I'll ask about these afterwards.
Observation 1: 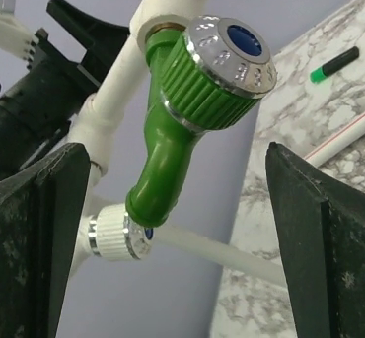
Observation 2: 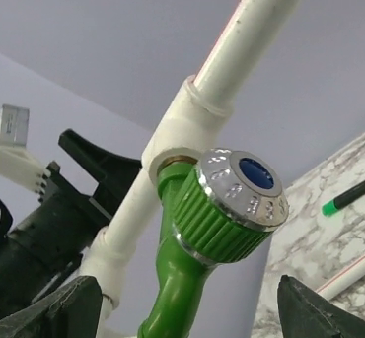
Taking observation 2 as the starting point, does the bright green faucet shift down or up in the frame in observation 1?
up
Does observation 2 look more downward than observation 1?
no
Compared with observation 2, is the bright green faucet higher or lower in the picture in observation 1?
higher
